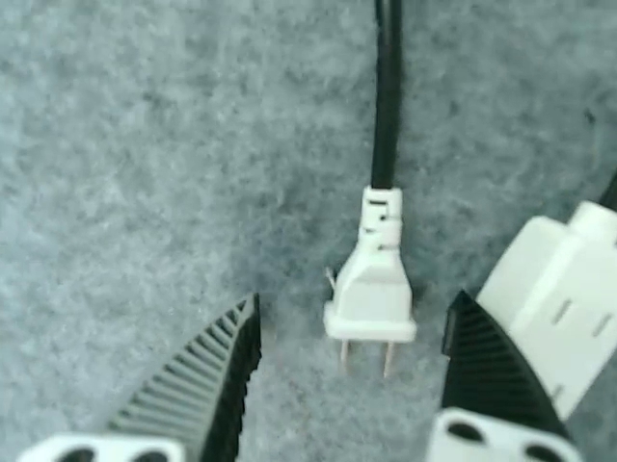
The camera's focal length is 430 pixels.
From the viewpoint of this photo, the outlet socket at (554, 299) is 10.4 centimetres away.
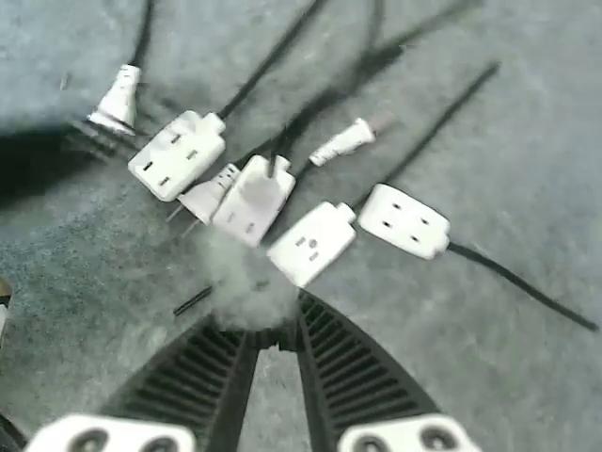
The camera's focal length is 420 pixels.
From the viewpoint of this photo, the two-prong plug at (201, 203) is 24.9 centimetres away.
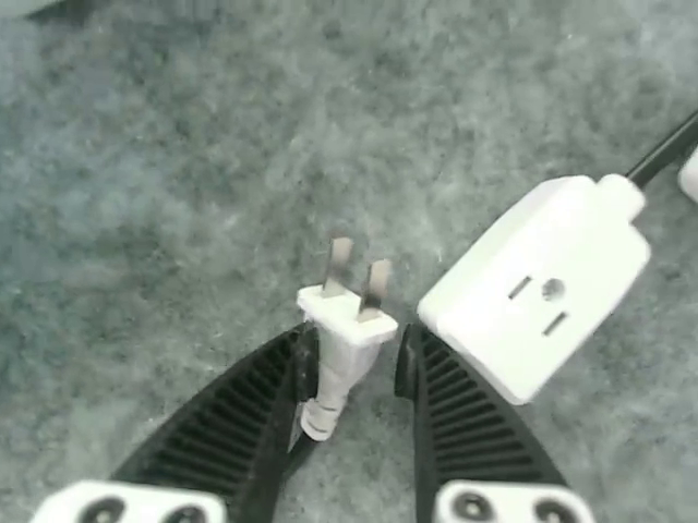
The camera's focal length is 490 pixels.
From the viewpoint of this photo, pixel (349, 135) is 12.1 centimetres away.
